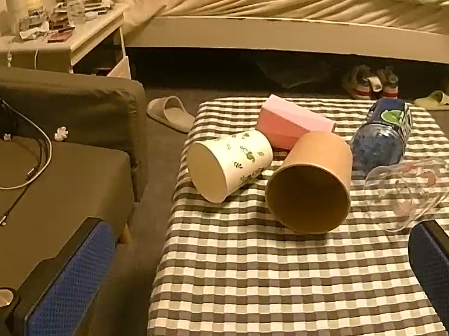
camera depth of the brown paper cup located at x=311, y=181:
387 mm
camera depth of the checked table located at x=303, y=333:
268 mm
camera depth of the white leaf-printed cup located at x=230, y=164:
371 mm
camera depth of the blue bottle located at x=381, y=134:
427 mm
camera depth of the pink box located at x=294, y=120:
456 mm
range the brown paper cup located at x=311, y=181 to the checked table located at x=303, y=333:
167 mm
